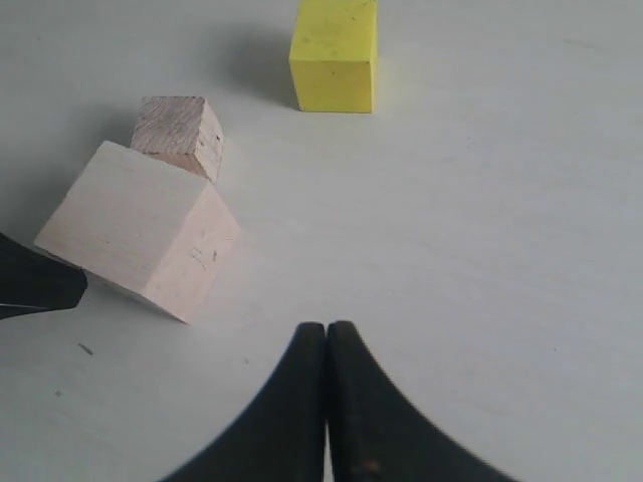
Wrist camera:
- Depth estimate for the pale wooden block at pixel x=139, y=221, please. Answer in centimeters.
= 29.7
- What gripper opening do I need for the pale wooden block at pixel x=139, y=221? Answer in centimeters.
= 10.5
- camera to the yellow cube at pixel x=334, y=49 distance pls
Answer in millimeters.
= 362
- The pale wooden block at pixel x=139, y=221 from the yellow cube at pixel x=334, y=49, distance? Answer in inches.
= 7.2
